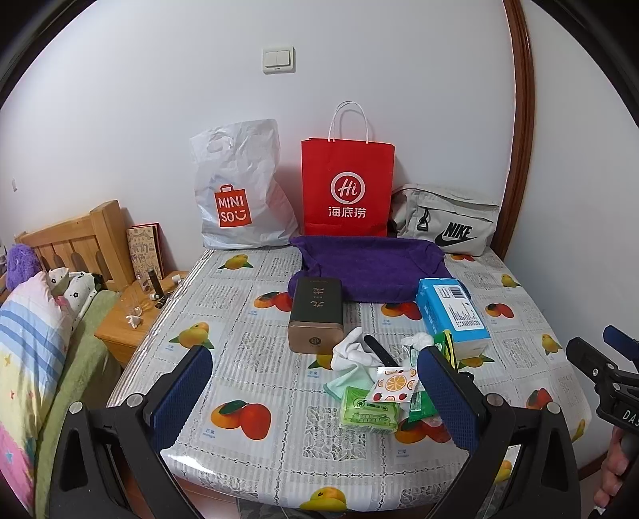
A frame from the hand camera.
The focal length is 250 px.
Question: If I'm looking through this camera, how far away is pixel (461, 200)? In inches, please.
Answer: 22.8 inches

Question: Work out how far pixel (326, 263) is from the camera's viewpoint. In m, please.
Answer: 0.579 metres

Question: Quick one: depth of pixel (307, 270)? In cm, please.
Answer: 52.9 centimetres

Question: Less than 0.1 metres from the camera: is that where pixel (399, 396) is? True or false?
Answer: false

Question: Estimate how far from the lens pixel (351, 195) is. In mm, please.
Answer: 592 millimetres

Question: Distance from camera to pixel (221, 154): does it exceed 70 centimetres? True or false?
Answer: false

